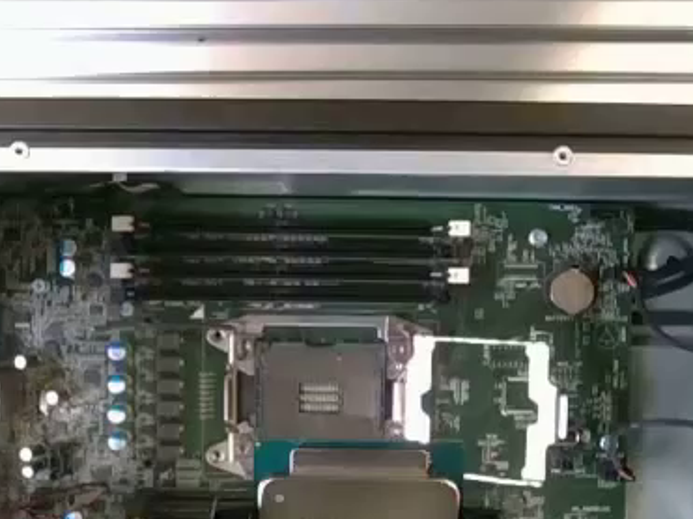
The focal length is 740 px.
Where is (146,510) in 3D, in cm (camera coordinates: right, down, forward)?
(-9.0, 11.2, 31.9)

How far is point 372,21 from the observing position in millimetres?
366

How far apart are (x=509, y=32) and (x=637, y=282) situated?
0.440 ft

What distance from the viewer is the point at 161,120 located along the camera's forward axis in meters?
0.18

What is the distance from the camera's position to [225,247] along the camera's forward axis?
334 mm

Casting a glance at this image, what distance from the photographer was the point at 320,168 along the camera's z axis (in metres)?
0.19

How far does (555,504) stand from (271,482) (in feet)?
0.76

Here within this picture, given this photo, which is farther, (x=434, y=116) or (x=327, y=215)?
(x=327, y=215)

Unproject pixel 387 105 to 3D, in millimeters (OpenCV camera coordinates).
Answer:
(10, -39, 191)

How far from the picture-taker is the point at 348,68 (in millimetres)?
364

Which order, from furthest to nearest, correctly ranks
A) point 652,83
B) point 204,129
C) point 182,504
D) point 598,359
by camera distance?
1. point 652,83
2. point 598,359
3. point 182,504
4. point 204,129

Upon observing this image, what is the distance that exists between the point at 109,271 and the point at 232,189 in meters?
0.07

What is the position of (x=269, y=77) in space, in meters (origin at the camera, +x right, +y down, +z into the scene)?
(-0.038, -0.088, 0.362)

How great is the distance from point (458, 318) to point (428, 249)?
0.04 meters

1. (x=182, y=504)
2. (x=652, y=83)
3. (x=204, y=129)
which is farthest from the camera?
(x=652, y=83)

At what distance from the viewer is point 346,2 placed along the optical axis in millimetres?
365

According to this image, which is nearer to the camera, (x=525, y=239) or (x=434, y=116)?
(x=434, y=116)

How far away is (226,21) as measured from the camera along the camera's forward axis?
14.26 inches

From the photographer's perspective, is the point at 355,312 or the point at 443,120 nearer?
the point at 443,120

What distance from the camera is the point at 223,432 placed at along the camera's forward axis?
33.2 cm

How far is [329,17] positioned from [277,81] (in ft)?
0.13

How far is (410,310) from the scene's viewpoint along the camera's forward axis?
33.9 centimetres

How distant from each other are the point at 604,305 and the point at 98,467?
245mm
